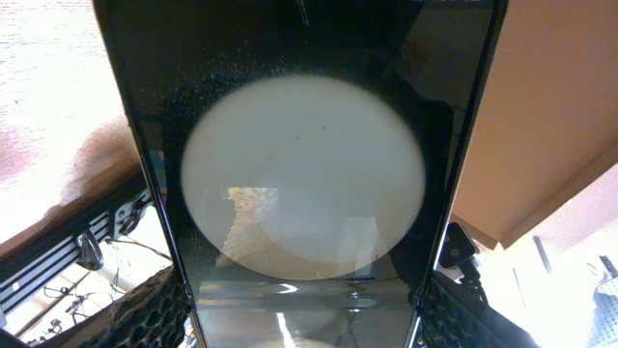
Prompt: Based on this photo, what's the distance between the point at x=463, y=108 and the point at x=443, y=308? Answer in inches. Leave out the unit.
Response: 2.1

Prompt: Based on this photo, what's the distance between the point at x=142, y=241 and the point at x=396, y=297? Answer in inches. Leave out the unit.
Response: 19.2

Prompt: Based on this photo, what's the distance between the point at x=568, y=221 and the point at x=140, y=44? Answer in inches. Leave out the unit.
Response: 141.7

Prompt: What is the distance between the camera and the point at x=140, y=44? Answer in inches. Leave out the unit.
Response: 2.5

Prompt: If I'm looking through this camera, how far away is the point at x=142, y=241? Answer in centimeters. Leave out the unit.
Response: 48.6

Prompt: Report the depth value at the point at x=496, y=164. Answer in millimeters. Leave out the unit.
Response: 813

